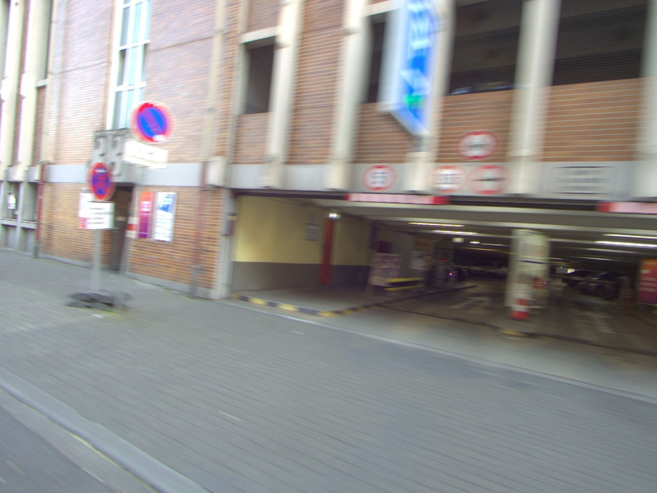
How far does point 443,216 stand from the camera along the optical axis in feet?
32.2

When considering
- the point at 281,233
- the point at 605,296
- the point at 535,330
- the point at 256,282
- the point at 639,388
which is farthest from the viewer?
the point at 605,296

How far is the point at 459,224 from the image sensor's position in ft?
35.8

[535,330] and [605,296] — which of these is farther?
[605,296]

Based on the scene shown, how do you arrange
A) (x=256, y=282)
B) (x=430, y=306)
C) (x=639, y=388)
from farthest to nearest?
(x=430, y=306) → (x=256, y=282) → (x=639, y=388)

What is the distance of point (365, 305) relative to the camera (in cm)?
897

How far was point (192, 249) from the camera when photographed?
26.7 ft

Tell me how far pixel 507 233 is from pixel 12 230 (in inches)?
593

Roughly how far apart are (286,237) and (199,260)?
2.80m

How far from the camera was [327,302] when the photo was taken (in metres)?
8.62

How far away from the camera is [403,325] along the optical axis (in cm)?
747

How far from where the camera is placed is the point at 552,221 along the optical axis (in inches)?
344

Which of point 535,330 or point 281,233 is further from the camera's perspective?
point 281,233

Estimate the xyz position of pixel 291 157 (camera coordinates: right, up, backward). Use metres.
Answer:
(-0.68, 1.53, -7.29)

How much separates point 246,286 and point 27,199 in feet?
26.5

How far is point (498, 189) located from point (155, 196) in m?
6.84

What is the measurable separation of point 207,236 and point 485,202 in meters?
5.04

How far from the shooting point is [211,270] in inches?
309

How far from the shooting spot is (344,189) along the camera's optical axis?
6.54 meters

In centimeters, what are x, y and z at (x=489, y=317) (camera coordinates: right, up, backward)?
(385, -165, -995)

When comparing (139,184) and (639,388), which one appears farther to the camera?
(139,184)

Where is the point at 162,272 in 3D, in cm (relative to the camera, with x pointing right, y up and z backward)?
(-358, -54, -853)

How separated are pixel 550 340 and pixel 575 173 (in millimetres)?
3793
